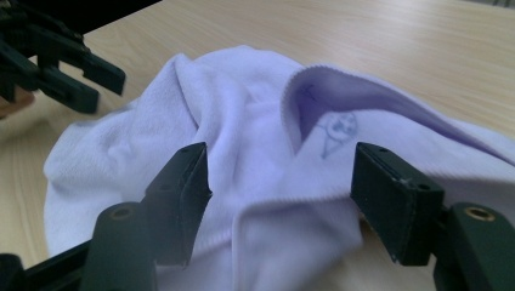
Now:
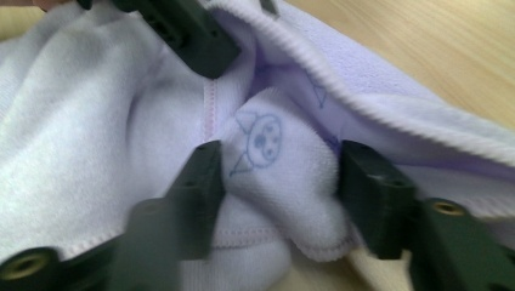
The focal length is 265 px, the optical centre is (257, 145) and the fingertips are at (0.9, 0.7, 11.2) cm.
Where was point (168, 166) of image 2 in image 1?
[55, 250]
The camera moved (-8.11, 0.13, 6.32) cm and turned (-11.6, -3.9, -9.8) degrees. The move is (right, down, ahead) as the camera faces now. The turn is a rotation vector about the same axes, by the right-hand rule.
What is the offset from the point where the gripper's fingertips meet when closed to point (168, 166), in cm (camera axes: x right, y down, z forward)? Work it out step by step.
In image 1: (55, 250)
Lens distortion: small
With the camera's turn undone = (55, 250) rotated by (11.6, 3.9, 9.8) degrees = (81, 158)
Parallax in x = 81 - 168 = -87 px
Pixels from centre = 81 - 257 = -176 px
Depth = (focal length * move right - pixels from centre * move ahead) / parallax = (265 * (-8.11) - (-176) * 6.32) / (-87) = (-2149.15 - (-1112.32)) / (-87) = -1036.83 / (-87) = 11.9 cm
Right of the camera = (x - centre x) * depth / focal length = (168 - 257) * 11.9 / 265 = -4.0 cm
Down from the camera = (y - centre y) * depth / focal length = (166 - 145) * 11.9 / 265 = 0.9 cm
Offset = (right, down, depth) - fingertips = (-4.0, 0.9, 11.9) - (0.9, 0.7, 11.2) = (-4.9, 0.2, 0.7) cm
Would closing now pinch that exact spot? maybe
